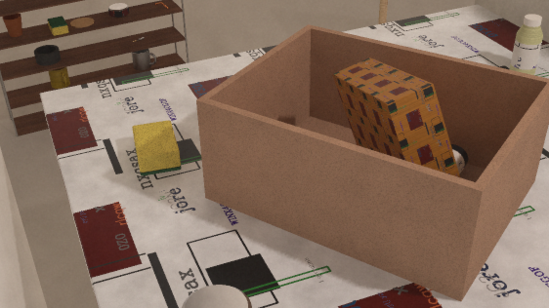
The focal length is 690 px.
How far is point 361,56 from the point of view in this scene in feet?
3.664

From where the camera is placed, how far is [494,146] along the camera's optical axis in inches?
41.89

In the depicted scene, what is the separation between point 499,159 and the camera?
81.8 centimetres

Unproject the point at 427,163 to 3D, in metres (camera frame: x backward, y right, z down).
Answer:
(-0.899, 0.196, 0.012)

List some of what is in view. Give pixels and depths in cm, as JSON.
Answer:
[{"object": "bottle", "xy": [527, 45], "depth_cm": 131.5}, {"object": "sponge", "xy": [156, 147], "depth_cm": 109.8}]

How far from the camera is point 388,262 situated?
89.8 centimetres

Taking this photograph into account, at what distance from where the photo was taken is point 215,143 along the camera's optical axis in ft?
3.194

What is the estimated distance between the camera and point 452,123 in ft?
3.558

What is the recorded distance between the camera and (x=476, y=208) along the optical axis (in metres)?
0.782

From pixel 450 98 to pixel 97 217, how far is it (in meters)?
0.562

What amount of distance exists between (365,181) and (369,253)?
11.3cm

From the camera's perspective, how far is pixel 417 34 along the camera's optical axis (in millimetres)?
1524

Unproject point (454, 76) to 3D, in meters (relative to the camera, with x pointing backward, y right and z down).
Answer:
(-1.044, 0.267, -0.115)

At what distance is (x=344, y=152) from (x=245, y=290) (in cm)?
21.8
